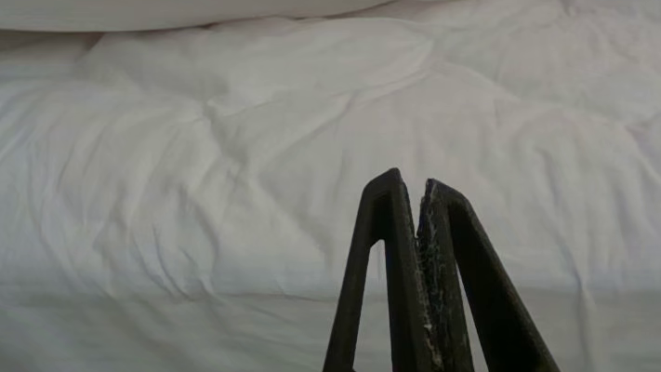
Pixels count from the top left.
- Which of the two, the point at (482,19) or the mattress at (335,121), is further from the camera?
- the point at (482,19)
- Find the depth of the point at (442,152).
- 40.4 cm
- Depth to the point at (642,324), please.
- 36.4 cm
